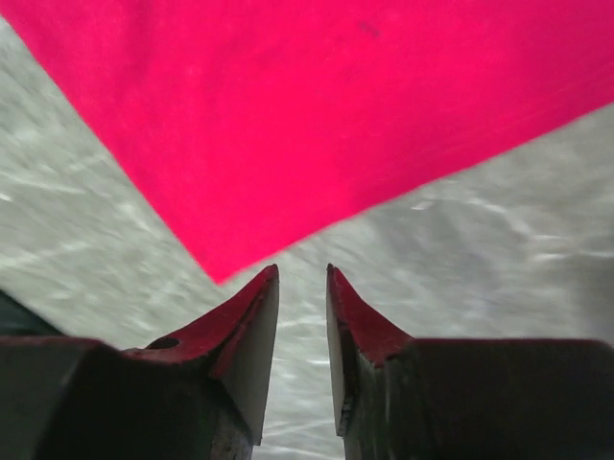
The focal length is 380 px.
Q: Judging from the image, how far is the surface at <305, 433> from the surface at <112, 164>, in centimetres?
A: Roughly 28.6 centimeters
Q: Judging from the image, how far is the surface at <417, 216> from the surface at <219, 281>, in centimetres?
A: Roughly 14.1 centimeters
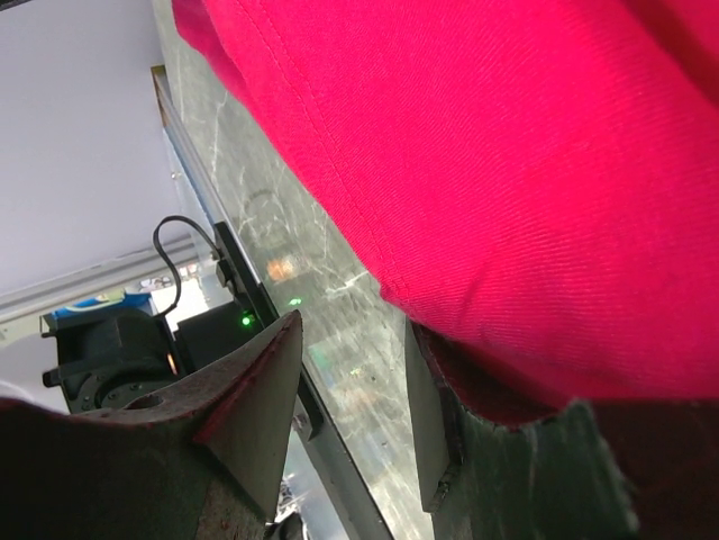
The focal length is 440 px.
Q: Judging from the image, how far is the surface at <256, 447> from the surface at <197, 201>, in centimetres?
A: Roughly 43.5 centimeters
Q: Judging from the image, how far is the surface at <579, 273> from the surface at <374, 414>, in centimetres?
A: Roughly 17.8 centimeters
